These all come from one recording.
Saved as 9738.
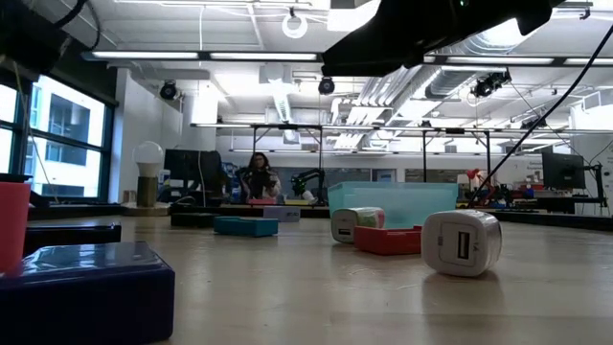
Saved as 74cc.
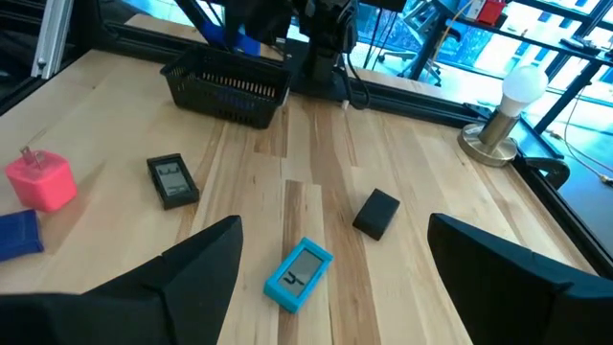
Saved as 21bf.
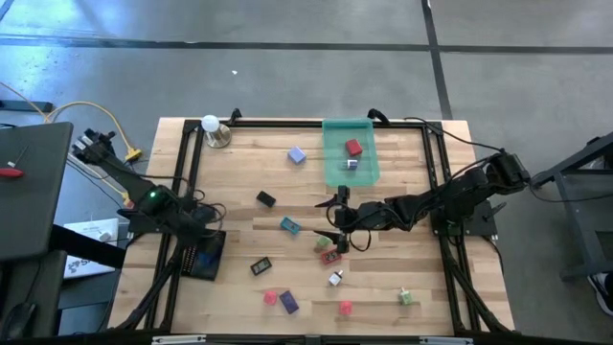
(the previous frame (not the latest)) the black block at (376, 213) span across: 34 mm
